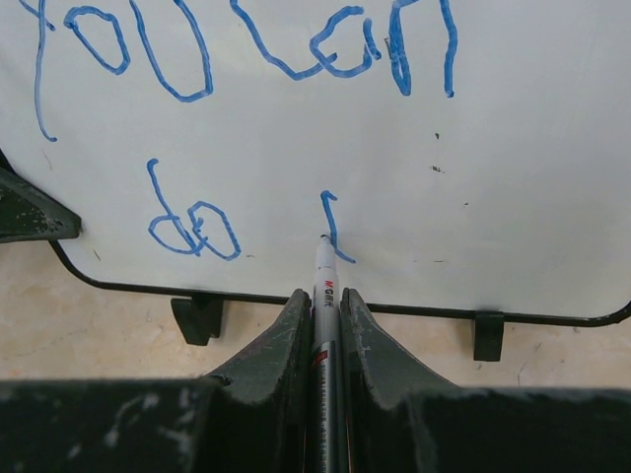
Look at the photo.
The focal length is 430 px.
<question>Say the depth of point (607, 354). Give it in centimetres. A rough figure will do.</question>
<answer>21</answer>
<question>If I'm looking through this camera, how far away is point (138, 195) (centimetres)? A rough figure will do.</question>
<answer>20</answer>
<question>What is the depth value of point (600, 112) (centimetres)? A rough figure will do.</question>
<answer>13</answer>
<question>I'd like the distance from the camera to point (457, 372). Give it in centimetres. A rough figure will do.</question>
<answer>22</answer>
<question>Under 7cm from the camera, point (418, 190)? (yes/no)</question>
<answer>No.</answer>
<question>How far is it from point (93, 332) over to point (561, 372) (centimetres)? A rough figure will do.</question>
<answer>27</answer>
